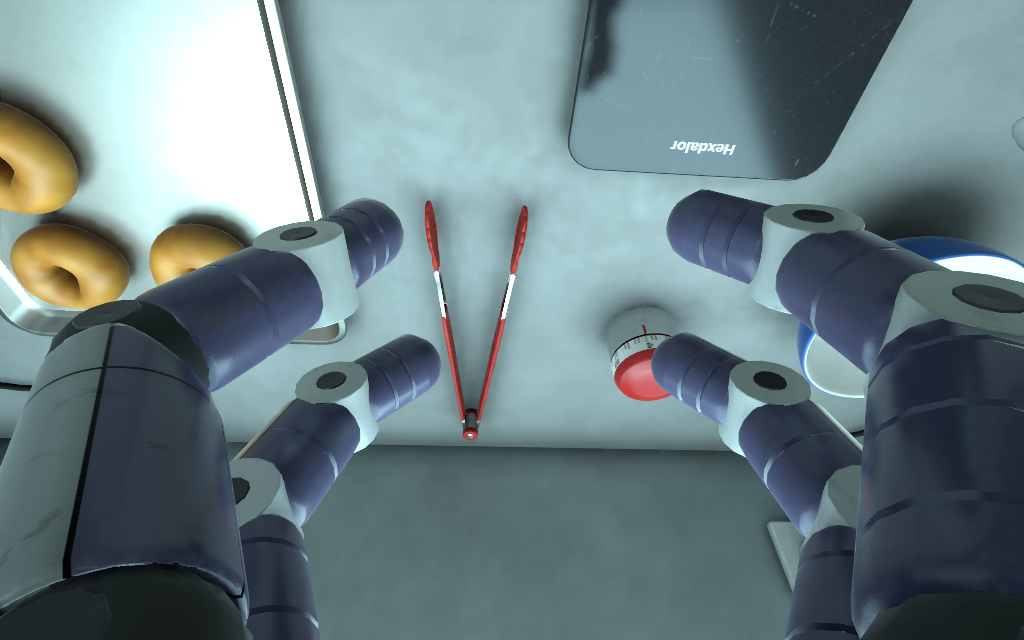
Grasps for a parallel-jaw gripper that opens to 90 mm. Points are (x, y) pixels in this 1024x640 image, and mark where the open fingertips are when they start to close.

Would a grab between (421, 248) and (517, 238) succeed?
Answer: No

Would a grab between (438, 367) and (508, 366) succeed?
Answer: Yes

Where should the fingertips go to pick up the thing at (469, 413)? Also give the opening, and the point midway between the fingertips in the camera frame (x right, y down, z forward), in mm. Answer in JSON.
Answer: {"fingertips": [[438, 345], [508, 346]], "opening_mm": 63, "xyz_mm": [-35, 24, 459]}

